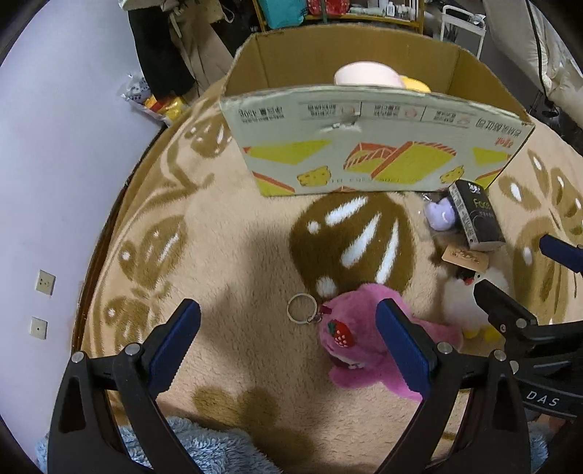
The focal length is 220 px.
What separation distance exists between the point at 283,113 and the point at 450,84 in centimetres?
25.3

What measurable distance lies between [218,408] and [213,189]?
0.723ft

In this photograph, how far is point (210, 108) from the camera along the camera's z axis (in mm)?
334

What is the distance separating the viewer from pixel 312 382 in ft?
0.480

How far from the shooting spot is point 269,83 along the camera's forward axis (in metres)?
0.222

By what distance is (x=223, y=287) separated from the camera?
0.188 metres

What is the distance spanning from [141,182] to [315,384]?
0.422 metres

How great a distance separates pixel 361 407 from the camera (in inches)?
5.22

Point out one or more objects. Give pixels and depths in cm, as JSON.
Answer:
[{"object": "pink plush toy", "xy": [361, 350], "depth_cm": 11.7}, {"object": "open cardboard box", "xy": [375, 146], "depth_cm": 13.9}]

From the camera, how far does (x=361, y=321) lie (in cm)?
12.0

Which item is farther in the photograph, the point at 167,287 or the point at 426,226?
the point at 167,287

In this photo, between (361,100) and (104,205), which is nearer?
(361,100)

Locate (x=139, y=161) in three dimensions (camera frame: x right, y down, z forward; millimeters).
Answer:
(-764, -391, 919)

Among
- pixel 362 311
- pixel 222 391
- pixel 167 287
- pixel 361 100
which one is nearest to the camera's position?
pixel 361 100

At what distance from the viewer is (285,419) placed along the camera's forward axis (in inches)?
5.38

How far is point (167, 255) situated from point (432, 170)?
10.67 inches

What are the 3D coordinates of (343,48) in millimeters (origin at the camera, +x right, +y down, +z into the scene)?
(60, -204, 173)

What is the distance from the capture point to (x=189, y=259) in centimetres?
20.8
